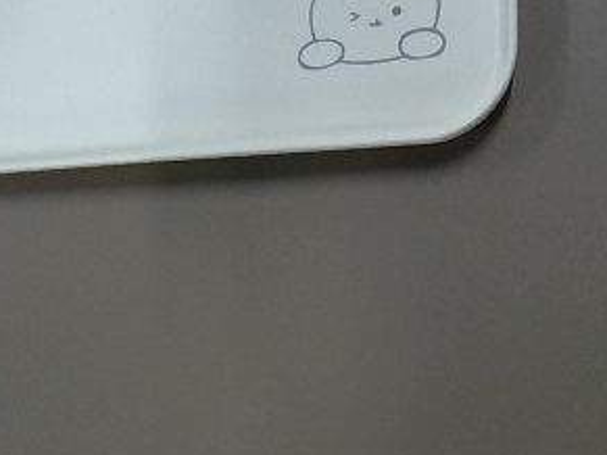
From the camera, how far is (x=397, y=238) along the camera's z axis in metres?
0.371

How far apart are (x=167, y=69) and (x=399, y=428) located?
0.587 feet

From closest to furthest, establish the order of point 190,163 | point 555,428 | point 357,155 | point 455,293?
point 555,428, point 455,293, point 357,155, point 190,163

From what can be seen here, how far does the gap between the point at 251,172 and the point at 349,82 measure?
53 mm

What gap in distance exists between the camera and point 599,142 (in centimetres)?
35.0

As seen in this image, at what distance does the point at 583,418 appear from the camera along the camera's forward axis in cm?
33.4

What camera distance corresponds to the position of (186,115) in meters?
0.411

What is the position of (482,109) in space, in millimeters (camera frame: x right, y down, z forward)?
(66, -43, 359)

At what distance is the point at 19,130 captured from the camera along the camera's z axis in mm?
439

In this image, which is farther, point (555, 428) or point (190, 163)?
point (190, 163)

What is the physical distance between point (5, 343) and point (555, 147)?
0.245 meters

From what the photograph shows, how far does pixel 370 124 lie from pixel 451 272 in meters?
0.067

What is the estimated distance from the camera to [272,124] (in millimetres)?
397

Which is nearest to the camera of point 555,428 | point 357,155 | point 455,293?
point 555,428

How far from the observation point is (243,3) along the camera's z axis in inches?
16.18

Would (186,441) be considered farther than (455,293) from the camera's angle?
Yes

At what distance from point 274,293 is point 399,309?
0.171 feet

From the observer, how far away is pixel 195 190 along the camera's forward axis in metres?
0.405

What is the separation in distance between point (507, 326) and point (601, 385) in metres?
0.040

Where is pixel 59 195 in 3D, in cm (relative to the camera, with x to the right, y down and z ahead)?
(-10.4, -1.3, 42.7)

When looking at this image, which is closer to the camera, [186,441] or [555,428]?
[555,428]

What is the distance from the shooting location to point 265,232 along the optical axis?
1.281ft

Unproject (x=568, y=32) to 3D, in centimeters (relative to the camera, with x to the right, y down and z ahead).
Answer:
(9.9, -7.2, 36.1)
